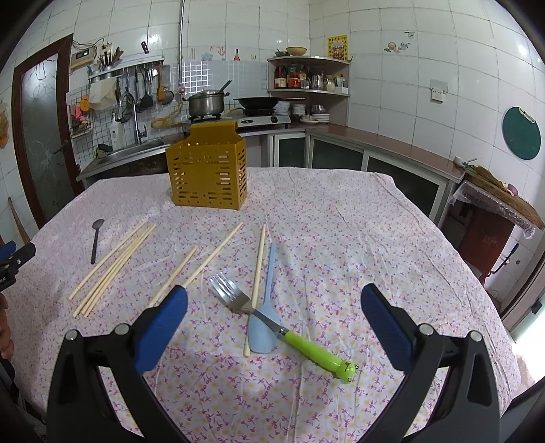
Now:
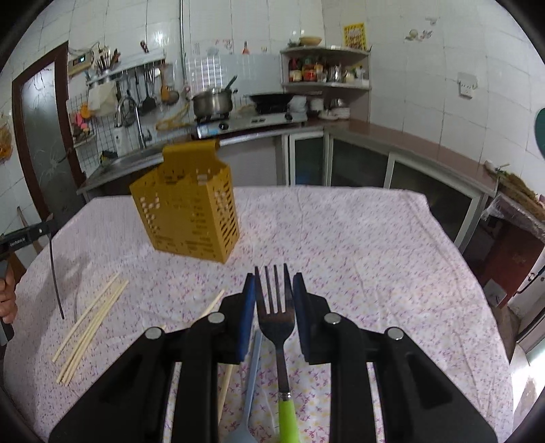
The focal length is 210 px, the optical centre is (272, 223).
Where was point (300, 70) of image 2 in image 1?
[285, 77]
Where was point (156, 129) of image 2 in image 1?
[151, 126]
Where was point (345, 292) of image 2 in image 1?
[332, 222]
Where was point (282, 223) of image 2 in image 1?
[279, 187]
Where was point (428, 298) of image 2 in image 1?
[395, 229]
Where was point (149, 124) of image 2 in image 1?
[145, 121]
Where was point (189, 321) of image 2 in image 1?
[217, 242]
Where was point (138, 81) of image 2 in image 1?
[137, 80]
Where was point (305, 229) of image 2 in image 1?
[297, 190]
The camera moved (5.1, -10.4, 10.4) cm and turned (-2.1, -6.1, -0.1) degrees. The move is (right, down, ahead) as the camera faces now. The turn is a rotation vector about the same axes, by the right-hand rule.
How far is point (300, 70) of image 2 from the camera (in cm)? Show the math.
Match in image 1: (285, 77)
Lens distortion: too large to triangulate
Estimated depth ≈ 140.3 cm
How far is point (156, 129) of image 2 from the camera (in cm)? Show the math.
Match in image 1: (151, 126)
Lens distortion: too large to triangulate
Estimated depth ≈ 118.6 cm
